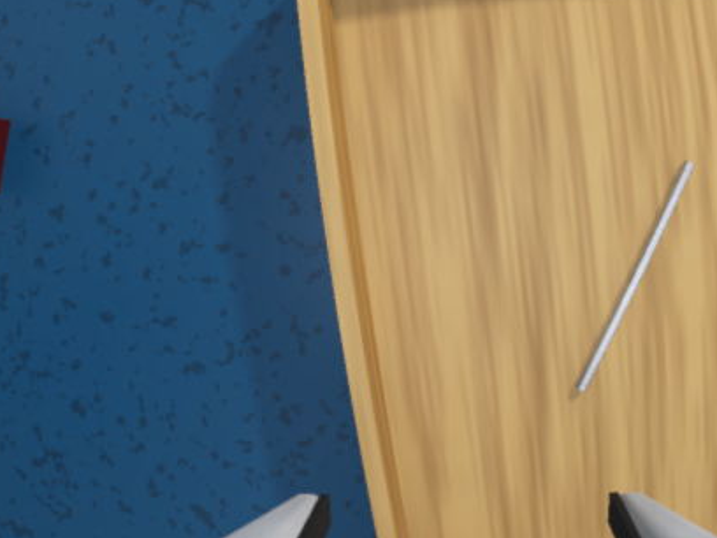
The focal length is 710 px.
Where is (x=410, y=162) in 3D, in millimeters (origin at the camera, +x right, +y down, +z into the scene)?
(16, -34, 226)

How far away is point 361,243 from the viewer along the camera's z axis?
22.9 cm

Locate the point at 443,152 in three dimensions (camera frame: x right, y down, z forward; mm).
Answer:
(27, -38, 224)

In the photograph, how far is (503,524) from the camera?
237 mm

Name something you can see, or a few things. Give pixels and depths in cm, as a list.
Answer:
- tray (542,203): 22.2 cm

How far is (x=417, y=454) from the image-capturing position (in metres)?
0.238

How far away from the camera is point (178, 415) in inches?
9.84

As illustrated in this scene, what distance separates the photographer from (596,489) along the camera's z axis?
232mm

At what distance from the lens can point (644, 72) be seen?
21.3cm

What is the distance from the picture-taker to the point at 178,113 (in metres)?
0.237

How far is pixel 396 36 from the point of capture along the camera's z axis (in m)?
0.222
